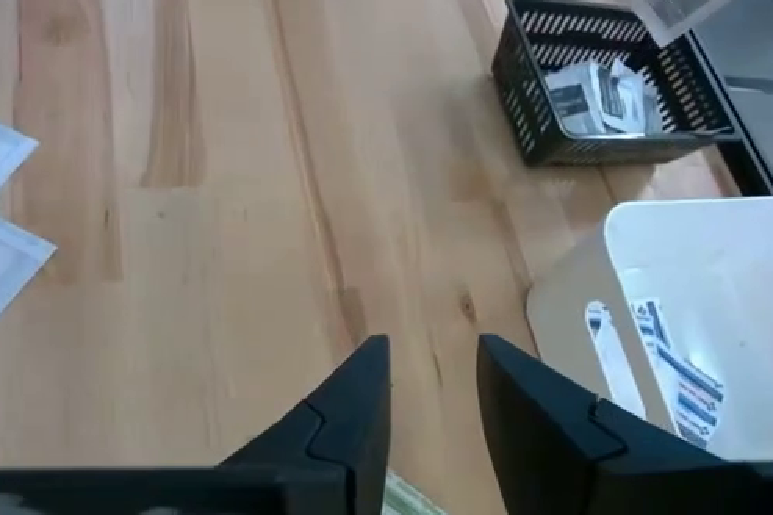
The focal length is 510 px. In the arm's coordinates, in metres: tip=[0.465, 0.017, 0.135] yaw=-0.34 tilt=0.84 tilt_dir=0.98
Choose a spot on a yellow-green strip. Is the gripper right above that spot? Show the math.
Yellow-green strip: at (413, 511)
Where the gripper would land: (338, 447)
Offset right in the image ≈ 0.037 m
Offset up in the image ≈ -0.026 m
Image right, in the arm's axes = (cos(yaw), sin(yaw)) = (cos(-0.34), sin(-0.34)) = (0.943, -0.333)
Image up, in the arm's axes = (-sin(yaw), cos(yaw)) = (0.333, 0.943)
Move = offset right × image right + offset up × image up = 0.037 × (0.943, -0.333) + (-0.026) × (0.333, 0.943) = (0.026, -0.037) m
Goal = tip + move = (0.465, 0.017) + (0.026, -0.037) = (0.491, -0.020) m
Distance to move = √(0.026² + (-0.037)²) = 0.045 m
Lined up (within 0.02 m)? 0.045 ≥ 0.02, so no
